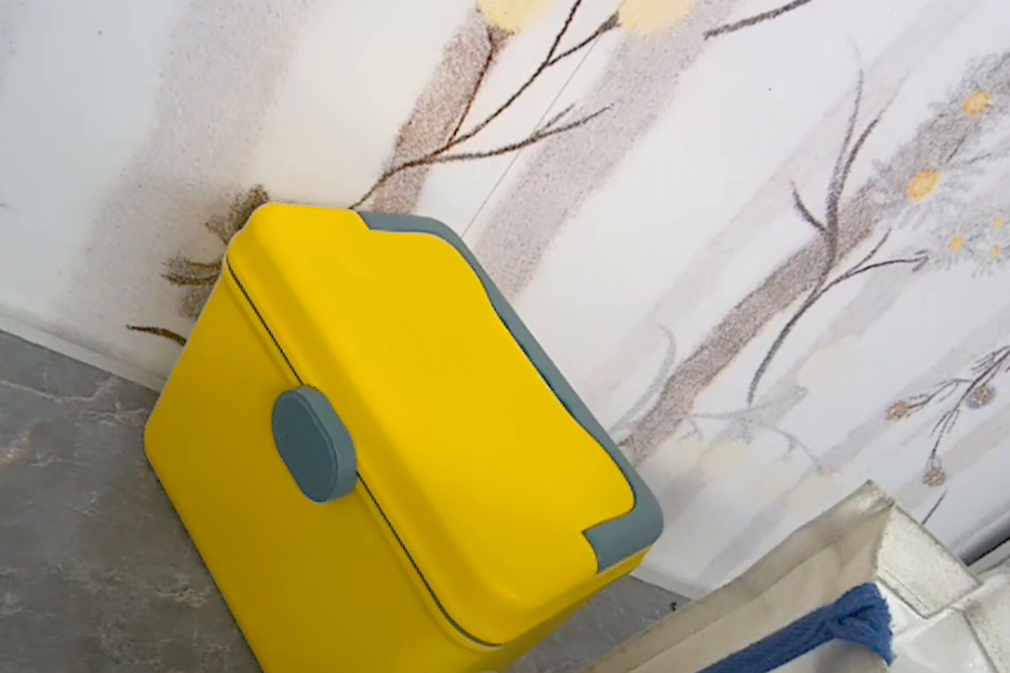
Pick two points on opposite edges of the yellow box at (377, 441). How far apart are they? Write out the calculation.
True size ≈ 19.3 cm
Opposite edges: (211, 569), (525, 329)
Size in pixels = √((525 - 211)² + (569 - 329)²) = 395 px
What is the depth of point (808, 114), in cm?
49.2
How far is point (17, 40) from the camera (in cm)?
40.8
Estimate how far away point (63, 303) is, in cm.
49.2
